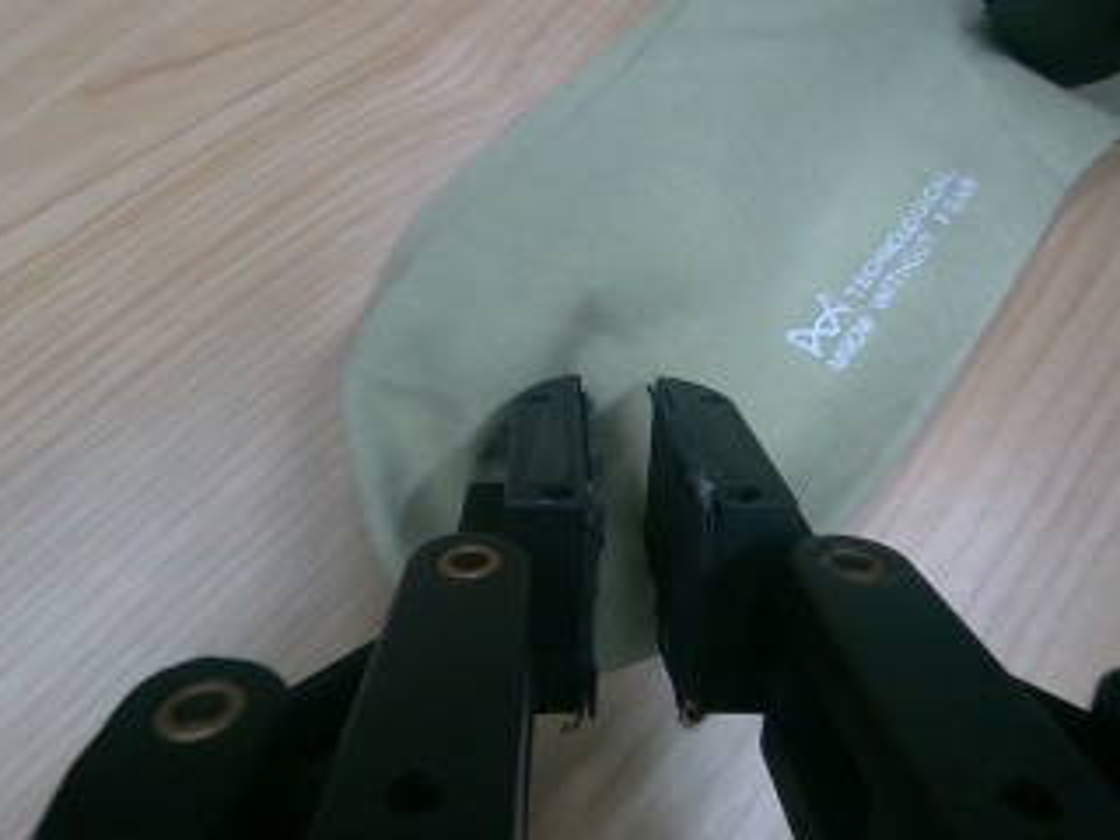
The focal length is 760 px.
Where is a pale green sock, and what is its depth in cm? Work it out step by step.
Pixel: (750, 222)
Endpoints: (571, 86), (940, 392)
Span in pixels = √((940 − 571)² + (392 − 86)²) = 479 px
Physical span ≈ 8.3 cm
Depth = focal length × physical span ÷ span in pixels = 760 × 8.3 ÷ 479 = 13.2 cm
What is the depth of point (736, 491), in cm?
7.4
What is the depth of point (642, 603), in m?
0.09
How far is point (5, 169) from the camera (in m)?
0.12
